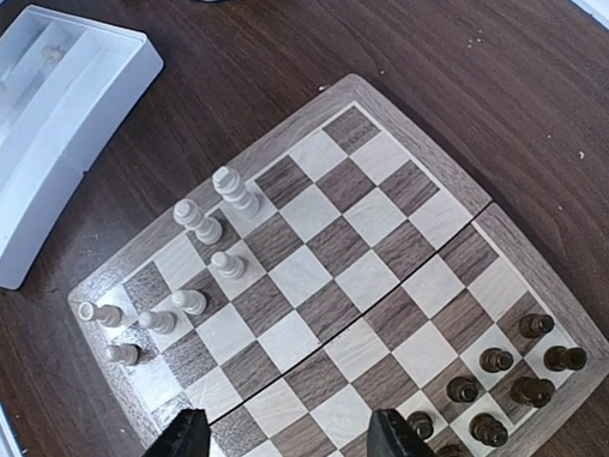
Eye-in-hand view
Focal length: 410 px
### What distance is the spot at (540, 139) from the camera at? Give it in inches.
11.2 inches

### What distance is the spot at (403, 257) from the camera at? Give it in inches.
9.8 inches

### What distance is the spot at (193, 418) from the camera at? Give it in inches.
3.5 inches

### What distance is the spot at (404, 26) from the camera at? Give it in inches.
13.2 inches

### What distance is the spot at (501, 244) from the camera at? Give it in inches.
9.5 inches

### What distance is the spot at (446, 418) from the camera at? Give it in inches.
8.5 inches

